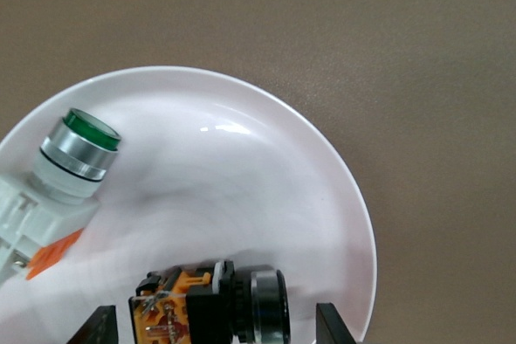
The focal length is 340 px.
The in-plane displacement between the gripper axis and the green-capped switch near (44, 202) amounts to 6.4 centimetres left and 5.7 centimetres up.
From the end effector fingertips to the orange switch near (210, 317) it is 2.3 centimetres.
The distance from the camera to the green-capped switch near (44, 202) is 12.9 centimetres.
